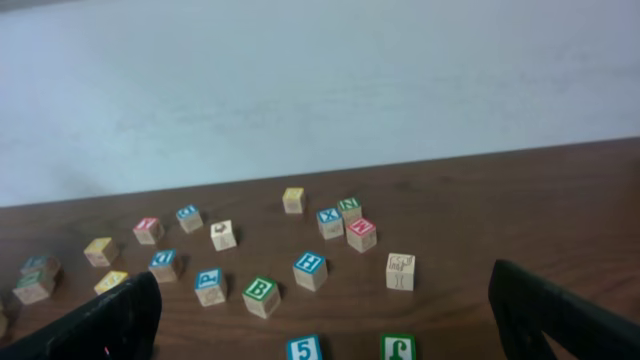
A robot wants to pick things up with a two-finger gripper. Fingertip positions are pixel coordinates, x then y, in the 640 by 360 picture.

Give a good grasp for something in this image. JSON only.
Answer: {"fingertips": [[281, 205], [310, 206]]}

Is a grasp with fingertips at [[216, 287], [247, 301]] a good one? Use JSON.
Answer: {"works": false, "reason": "finger_hits_object"}

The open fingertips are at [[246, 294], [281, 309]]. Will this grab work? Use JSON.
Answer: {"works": true}

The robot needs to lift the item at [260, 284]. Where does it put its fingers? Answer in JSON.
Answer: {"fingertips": [[237, 292], [292, 312]]}

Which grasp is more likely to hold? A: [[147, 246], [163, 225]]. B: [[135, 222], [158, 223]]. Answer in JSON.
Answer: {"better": "A", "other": "misses"}

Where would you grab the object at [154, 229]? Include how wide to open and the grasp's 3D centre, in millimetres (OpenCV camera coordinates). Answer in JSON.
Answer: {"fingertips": [[132, 238], [170, 233]], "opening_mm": 63, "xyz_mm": [-269, 94, 525]}

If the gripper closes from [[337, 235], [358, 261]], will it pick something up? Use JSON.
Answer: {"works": false, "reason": "slips"}

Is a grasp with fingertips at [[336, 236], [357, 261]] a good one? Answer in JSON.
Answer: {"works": false, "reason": "slips"}

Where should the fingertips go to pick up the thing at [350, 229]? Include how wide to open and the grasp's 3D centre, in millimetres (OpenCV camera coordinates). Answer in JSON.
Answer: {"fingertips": [[341, 250], [381, 231]], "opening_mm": 65, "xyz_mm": [62, 86, 448]}

